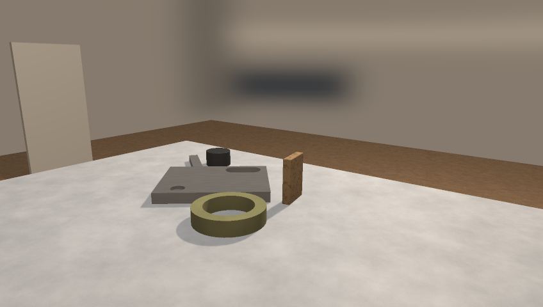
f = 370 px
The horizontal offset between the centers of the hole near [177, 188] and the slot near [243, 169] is 0.15 m.
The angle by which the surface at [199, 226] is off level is 90 degrees.
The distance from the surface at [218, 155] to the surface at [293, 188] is 0.25 m.
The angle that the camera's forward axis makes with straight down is 76 degrees.
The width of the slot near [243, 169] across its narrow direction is 0.04 m.
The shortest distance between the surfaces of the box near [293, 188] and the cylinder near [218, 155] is 0.22 m.
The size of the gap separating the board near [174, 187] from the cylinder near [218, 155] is 0.06 m.
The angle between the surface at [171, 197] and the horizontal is 90 degrees.
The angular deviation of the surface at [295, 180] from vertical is 0 degrees.
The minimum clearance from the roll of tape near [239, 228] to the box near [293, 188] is 0.05 m.
